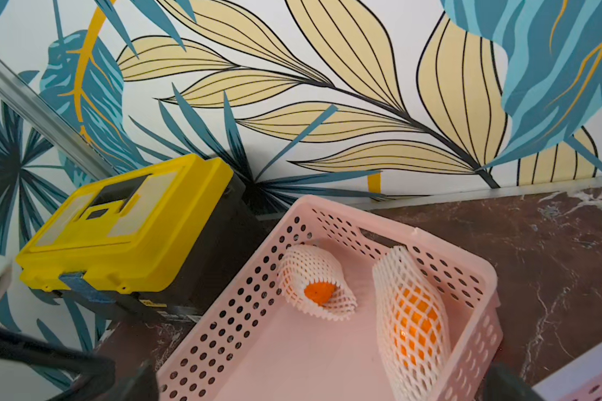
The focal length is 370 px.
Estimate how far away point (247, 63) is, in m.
0.449
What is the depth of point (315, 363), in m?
0.391
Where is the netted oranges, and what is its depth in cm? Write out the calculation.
Position in the image: (414, 329)
Endpoints: (378, 339), (448, 332)
Size in the image = √((448 - 378)² + (339 - 332)²) = 70 px
Actual size ≈ 5.9 cm
Distance from the camera = focal length × actual size / size in the image = 370 × 5.9 / 70 = 31.2 cm
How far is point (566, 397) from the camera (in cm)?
21.1
